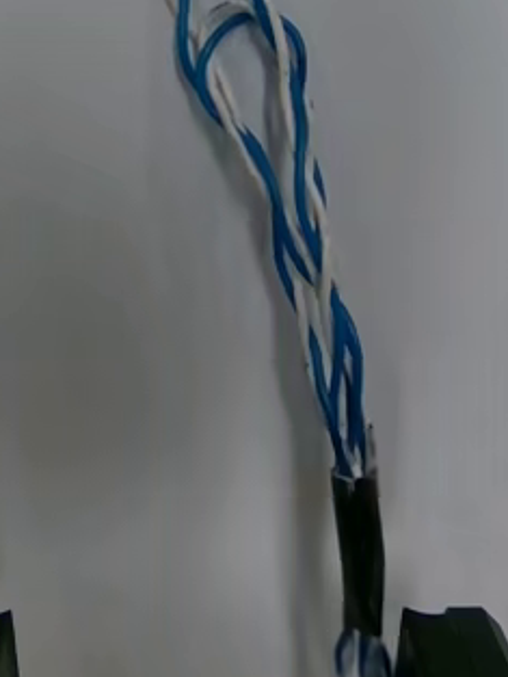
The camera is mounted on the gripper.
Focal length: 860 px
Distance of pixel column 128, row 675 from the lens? 13.0 centimeters
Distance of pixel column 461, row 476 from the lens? 12.1 centimeters
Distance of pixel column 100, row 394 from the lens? 10.9 centimeters
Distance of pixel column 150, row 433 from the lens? 11.3 centimeters
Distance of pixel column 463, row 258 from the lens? 10.7 centimeters
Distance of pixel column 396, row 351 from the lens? 11.1 centimeters
